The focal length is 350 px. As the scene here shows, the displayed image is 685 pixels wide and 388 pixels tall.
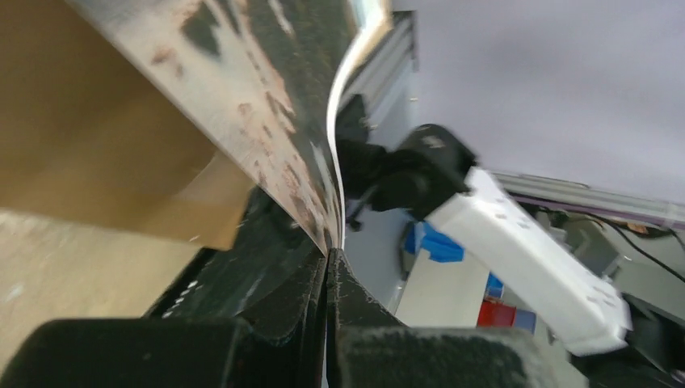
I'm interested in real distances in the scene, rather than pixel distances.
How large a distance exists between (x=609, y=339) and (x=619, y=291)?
0.069 m

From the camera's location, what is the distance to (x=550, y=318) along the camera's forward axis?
0.319 metres

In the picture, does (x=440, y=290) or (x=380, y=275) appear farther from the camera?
(x=440, y=290)

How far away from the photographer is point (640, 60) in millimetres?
436

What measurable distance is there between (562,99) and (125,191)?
56.5 cm

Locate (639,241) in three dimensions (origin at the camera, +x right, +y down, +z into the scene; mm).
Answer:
(488, 74, 575)

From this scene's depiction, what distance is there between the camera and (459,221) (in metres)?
0.315

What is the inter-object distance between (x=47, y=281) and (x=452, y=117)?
591mm

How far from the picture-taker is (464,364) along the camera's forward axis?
0.031 m

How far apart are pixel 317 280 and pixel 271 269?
0.824 feet

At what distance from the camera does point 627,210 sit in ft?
1.807

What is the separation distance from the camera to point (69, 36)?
15.7 centimetres

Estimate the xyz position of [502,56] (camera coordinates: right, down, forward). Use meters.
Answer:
(0.227, -0.207, 0.509)

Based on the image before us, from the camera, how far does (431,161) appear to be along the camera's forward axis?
30.0 centimetres

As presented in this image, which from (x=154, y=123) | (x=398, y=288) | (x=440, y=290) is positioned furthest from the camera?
(x=440, y=290)

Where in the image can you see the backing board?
(98, 161)

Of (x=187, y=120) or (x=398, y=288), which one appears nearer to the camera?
(x=187, y=120)

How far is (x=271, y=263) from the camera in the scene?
1.112ft
